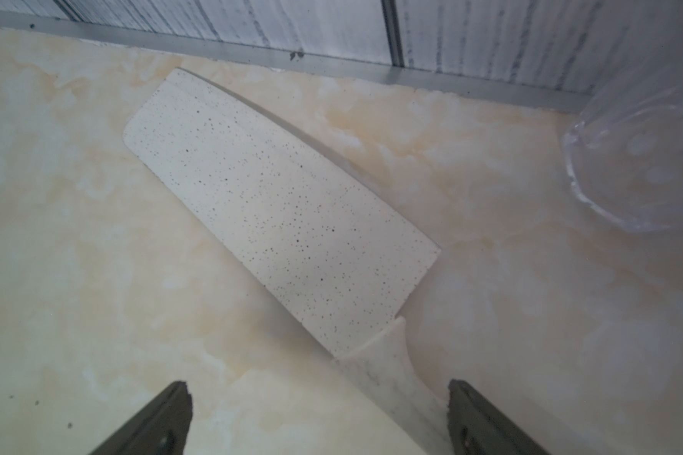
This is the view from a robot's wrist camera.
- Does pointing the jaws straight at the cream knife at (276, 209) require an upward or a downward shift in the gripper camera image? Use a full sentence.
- To point straight at the cream knife at (276, 209), the robot's hand shifts in its camera picture up.
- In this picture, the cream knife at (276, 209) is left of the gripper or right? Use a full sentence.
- To bring the tool in line with the cream knife at (276, 209), nudge it left.
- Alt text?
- A pale, speckled cleaver-shaped object lies on a marbled surface near a clear plastic container.
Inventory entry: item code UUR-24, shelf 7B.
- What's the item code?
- The item code is UUR-24.
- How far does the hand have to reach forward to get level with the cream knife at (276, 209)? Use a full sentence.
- The forward distance from the fingertips along the gripper's axis to the cream knife at (276, 209) is 2.6 inches.
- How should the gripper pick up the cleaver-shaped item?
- Grasp it by the narrow handle and keep clear of the broad blade's edges.
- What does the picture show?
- Two dark gripper fingers are over a cream marbled surface holding a pale speckled item with a broad blade and a handle, with part of a clear container at the right.
